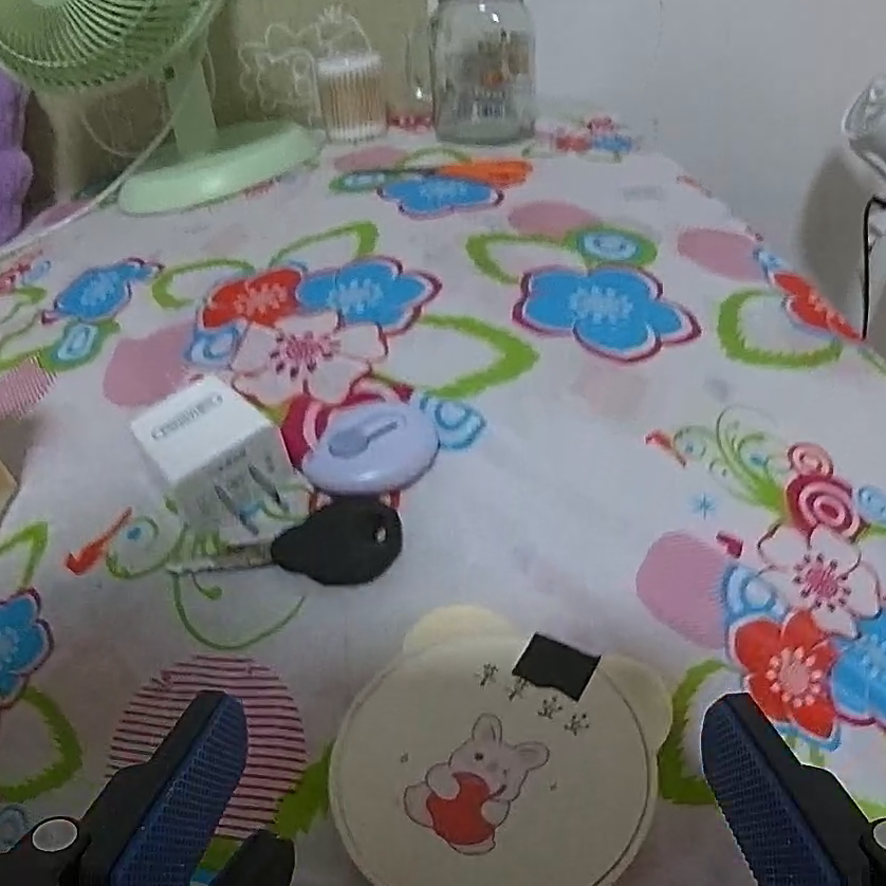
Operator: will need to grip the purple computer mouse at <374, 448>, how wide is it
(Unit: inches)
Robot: 1.6 inches
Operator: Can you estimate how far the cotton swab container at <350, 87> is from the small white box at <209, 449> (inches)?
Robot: 16.5 inches
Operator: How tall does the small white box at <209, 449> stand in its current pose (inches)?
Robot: 1.0 inches
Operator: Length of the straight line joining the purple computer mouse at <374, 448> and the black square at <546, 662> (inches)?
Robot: 3.6 inches
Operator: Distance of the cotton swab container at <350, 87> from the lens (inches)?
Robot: 17.3 inches
